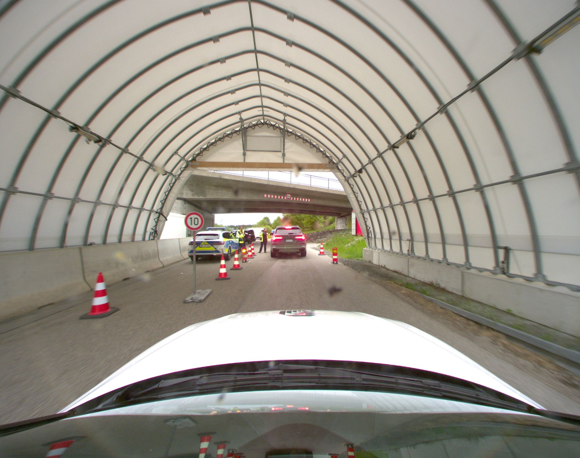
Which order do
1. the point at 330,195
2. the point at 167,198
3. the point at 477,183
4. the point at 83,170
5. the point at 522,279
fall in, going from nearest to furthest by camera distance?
the point at 522,279 → the point at 477,183 → the point at 83,170 → the point at 167,198 → the point at 330,195

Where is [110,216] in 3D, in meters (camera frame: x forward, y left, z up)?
(7.30, 6.17, 0.38)

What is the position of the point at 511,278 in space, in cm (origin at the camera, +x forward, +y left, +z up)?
(407, -407, -93)

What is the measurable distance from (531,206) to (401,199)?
144 inches

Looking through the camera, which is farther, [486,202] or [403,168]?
[403,168]

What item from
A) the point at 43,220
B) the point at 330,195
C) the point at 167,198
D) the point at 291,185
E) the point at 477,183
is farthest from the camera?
the point at 330,195

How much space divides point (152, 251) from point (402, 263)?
9521 millimetres

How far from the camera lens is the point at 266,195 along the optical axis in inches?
899

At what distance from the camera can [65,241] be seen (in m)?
5.92

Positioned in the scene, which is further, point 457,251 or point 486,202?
point 457,251

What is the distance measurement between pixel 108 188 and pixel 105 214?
852 mm

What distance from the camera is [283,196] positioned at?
2379 cm

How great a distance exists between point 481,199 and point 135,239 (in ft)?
37.4

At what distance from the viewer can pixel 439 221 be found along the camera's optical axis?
595 cm

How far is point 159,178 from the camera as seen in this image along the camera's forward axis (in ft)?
29.8

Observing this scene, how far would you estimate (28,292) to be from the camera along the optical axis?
169 inches

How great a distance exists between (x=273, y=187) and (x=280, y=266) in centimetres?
1471

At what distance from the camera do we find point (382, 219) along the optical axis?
918 centimetres

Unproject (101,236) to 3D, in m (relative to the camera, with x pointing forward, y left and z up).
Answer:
(7.17, 6.37, -0.30)

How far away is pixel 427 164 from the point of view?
18.7 feet

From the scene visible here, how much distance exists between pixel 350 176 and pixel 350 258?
411cm

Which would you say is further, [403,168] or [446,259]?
[403,168]

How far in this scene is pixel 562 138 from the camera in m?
3.13
